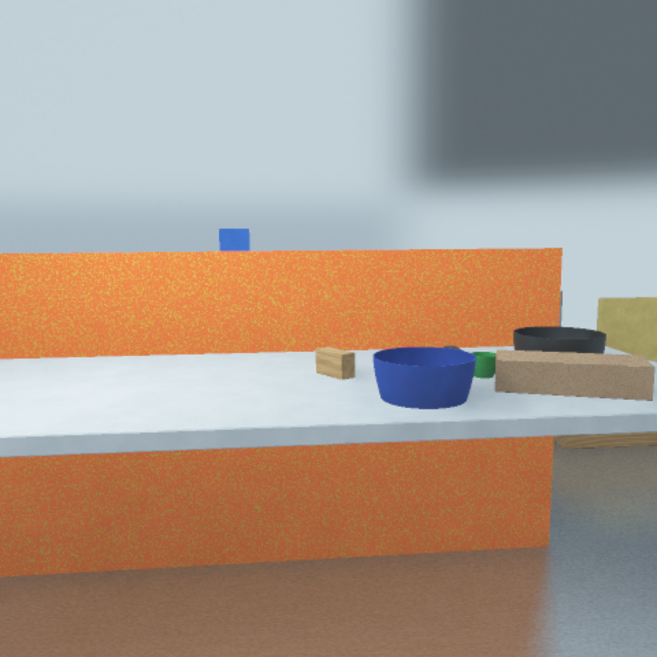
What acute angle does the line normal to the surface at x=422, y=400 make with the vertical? 76 degrees
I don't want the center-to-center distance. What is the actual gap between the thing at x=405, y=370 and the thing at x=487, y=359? 95 mm
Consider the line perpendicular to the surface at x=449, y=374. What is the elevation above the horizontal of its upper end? 7 degrees
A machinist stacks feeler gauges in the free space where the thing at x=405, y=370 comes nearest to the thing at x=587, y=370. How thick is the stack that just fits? 47 mm
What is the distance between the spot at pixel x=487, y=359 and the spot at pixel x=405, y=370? 264 mm
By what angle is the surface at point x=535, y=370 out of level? 90 degrees
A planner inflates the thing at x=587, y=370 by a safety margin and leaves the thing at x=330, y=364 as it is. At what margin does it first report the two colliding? 256 mm
